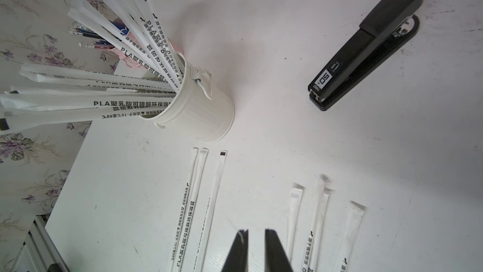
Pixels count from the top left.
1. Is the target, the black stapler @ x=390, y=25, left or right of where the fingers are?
Right, no doubt.
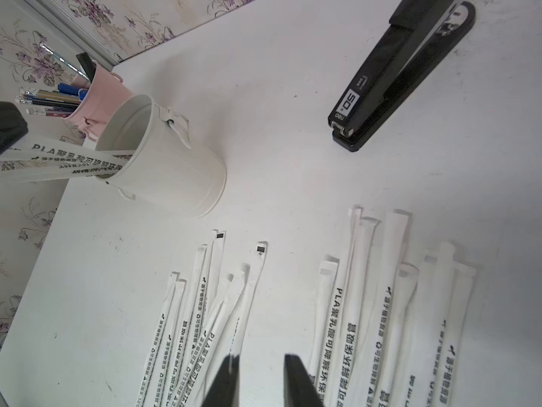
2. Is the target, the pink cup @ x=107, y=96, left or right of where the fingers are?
Left, no doubt.
